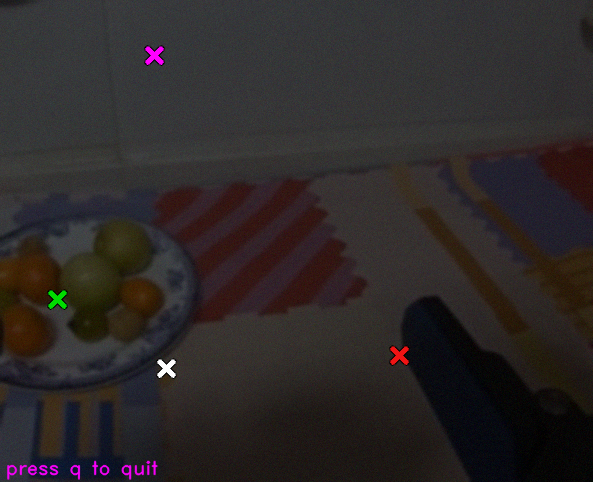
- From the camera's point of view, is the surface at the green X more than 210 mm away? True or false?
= True
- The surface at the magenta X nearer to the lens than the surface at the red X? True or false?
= False
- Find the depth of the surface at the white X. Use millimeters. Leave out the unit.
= 340
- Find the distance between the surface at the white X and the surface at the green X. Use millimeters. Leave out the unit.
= 118
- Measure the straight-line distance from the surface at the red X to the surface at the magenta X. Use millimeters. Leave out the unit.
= 360
